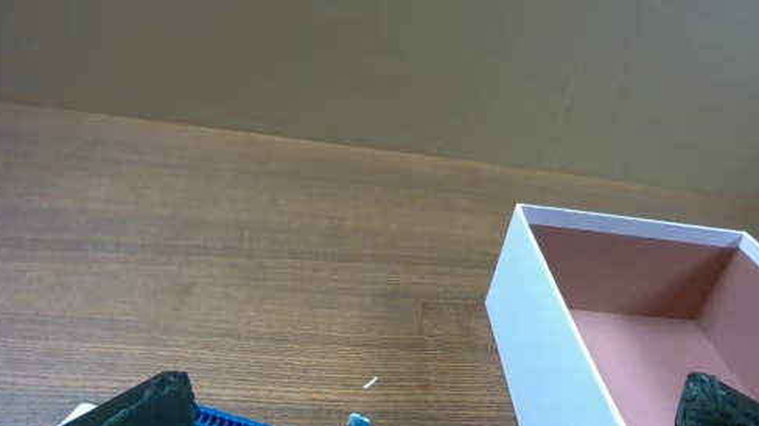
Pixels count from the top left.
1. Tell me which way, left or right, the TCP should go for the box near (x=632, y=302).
Right.
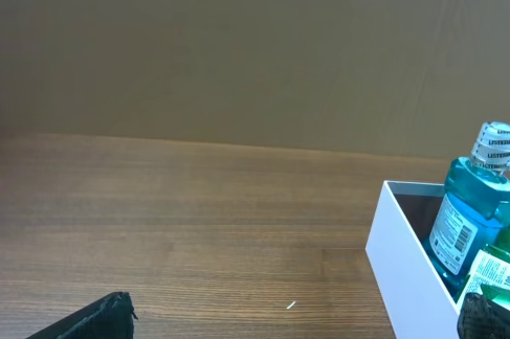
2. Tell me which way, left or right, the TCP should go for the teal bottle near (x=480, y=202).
Right.
